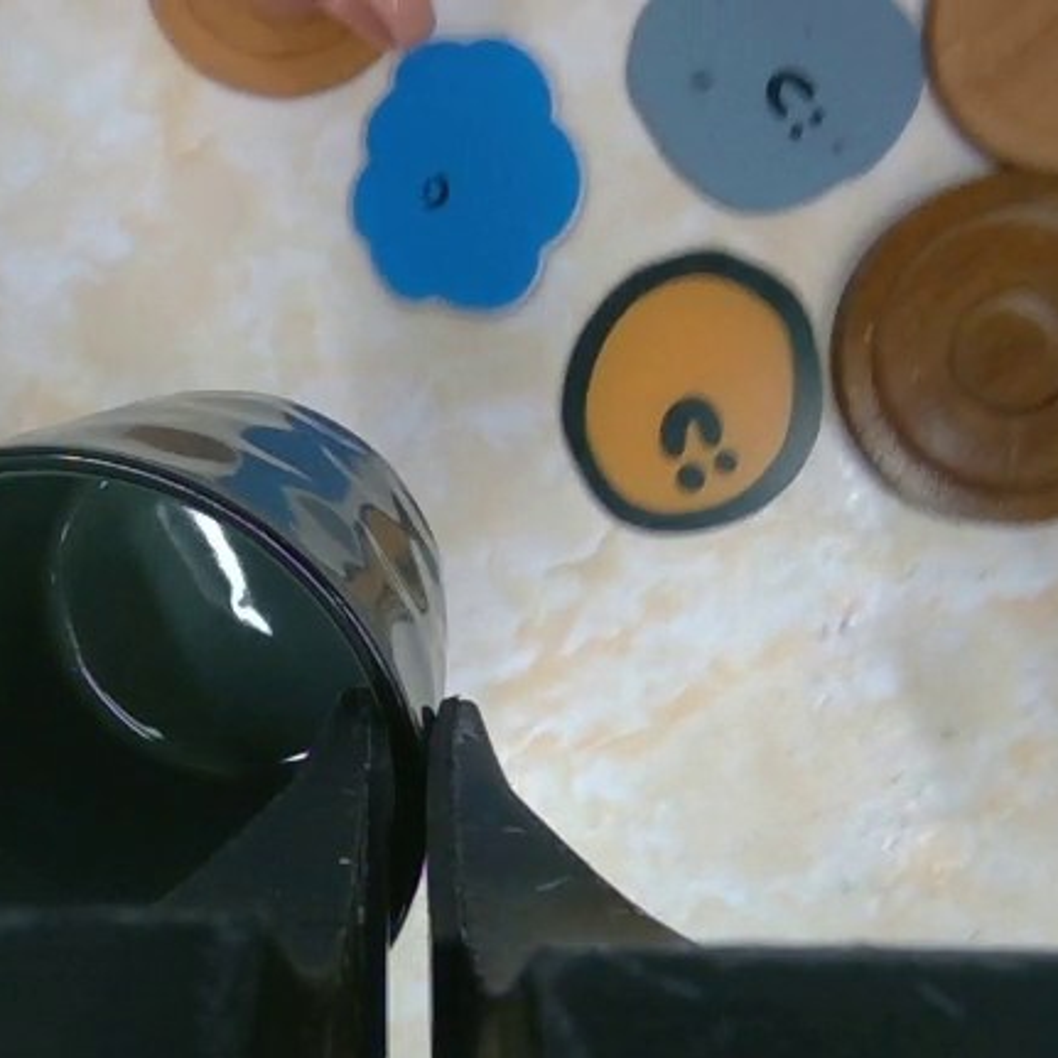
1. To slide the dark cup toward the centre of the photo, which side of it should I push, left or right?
left
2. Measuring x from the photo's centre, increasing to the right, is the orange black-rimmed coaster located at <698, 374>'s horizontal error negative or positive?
positive
